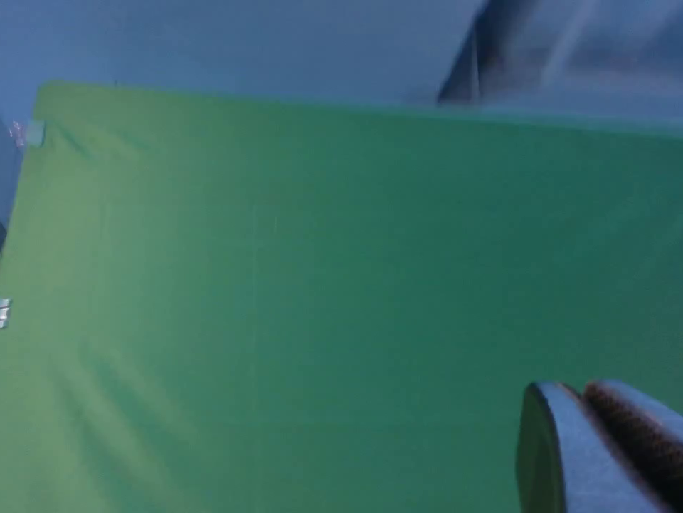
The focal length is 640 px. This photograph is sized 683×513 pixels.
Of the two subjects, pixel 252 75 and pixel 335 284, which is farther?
pixel 252 75

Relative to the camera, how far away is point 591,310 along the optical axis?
47.5 centimetres

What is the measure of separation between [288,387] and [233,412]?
3.8 cm

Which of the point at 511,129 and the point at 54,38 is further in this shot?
the point at 54,38

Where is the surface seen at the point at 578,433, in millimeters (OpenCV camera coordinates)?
(36, 27, 97)

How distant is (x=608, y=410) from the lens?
0.340 ft

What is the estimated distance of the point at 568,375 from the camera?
451 millimetres

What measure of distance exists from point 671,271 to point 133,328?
15.68 inches

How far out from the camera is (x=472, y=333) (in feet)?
1.485

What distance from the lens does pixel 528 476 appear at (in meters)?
0.111

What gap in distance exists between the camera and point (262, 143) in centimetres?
49.7

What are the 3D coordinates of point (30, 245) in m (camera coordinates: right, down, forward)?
(-0.211, -0.007, 0.434)

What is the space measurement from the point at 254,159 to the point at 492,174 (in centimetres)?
18.7

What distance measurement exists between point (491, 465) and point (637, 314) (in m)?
0.165

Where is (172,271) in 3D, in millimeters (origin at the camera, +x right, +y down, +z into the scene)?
(-117, 11, 441)

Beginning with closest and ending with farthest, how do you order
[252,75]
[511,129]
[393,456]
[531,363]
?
[393,456]
[531,363]
[511,129]
[252,75]

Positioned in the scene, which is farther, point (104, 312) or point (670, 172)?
point (670, 172)

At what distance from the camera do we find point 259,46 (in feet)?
2.282

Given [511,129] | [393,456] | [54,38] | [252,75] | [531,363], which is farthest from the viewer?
[252,75]

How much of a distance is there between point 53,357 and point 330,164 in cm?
23.9

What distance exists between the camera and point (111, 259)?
43.9 cm

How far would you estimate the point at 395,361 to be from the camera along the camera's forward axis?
1.428ft

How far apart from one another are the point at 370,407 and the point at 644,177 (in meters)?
0.302
